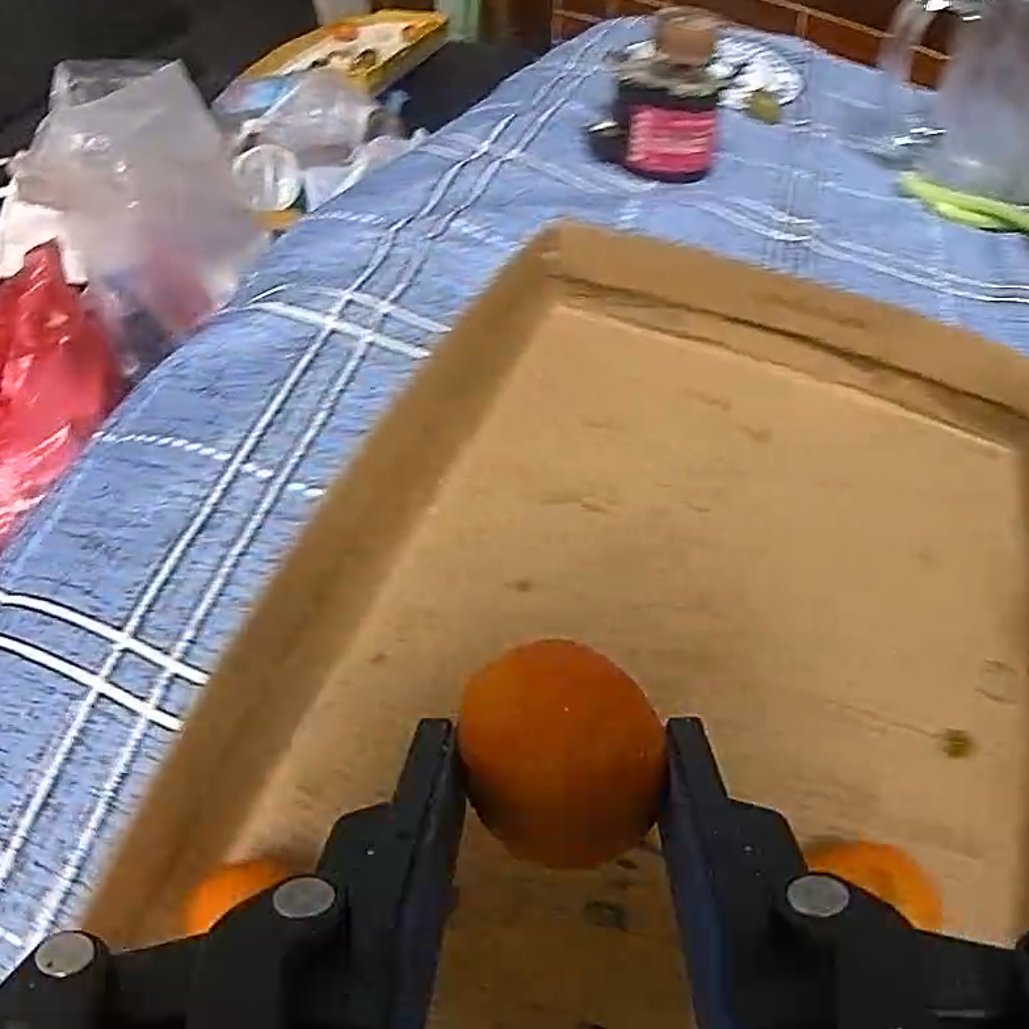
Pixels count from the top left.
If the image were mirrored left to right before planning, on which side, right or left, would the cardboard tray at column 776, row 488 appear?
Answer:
left
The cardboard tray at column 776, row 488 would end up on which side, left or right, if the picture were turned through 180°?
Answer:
left
